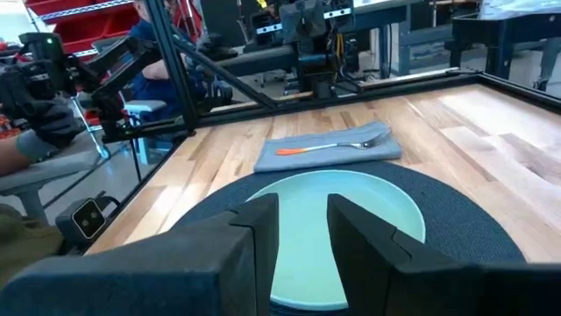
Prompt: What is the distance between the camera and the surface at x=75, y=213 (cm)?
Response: 37.1 cm

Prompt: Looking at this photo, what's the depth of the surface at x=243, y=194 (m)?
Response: 0.415 m

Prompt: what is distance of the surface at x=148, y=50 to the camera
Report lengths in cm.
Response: 73.4 cm

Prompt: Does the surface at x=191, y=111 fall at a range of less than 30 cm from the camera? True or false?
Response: false

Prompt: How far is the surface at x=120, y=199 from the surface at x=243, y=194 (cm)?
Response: 28.1 cm

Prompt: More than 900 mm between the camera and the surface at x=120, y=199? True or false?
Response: false

